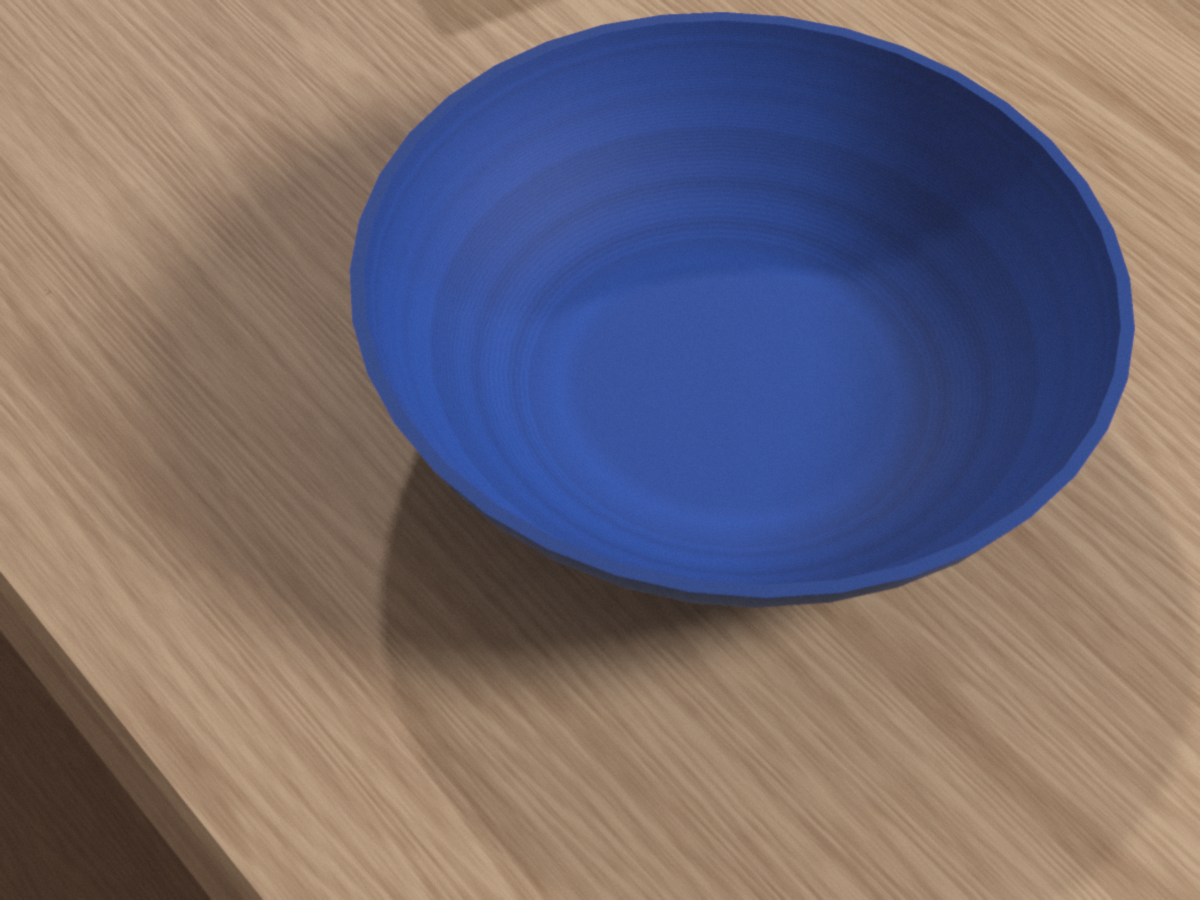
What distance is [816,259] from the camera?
54.1 cm

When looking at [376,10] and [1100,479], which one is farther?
[376,10]

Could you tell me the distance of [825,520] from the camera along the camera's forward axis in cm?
49.4

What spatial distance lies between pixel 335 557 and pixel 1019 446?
0.148 metres

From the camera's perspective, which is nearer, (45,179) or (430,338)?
(430,338)

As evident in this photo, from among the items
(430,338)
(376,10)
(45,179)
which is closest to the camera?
(430,338)

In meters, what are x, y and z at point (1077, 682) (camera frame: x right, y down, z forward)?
(0.099, 0.048, 0.476)

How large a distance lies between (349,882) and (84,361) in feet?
0.482

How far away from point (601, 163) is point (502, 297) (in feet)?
0.144

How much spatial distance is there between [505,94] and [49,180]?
11.7cm

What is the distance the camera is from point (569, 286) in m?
0.532

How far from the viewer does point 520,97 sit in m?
0.529

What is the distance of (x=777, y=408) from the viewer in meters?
0.513

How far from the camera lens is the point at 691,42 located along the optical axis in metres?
0.539

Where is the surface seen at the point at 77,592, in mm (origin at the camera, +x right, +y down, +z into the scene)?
(-110, 30, 482)

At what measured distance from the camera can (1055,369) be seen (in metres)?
0.497

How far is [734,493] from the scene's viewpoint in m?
0.498
